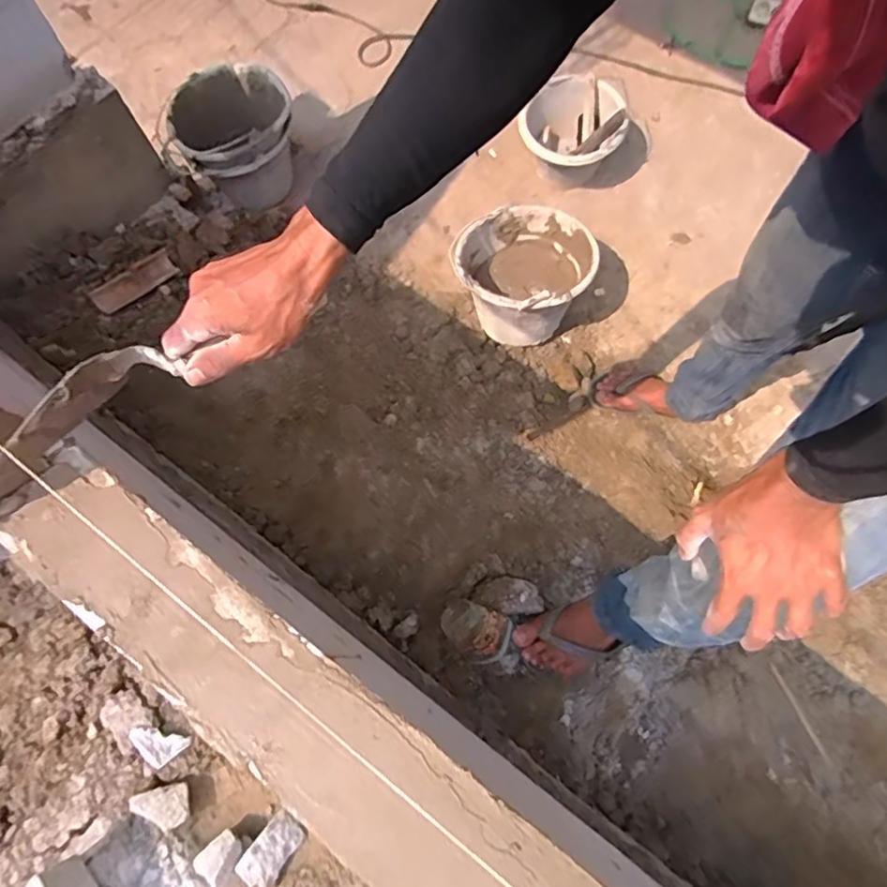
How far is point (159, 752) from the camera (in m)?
0.851
